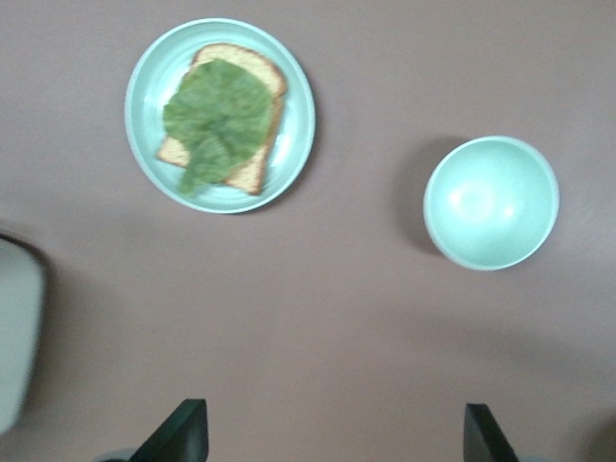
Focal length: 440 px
Measured left/right from the fingertips, the green bowl near column 491, row 194 sits 152 mm right.
Moving straight along its axis, the tool tip reaches the level of the green bowl near column 491, row 194 after 332 mm.
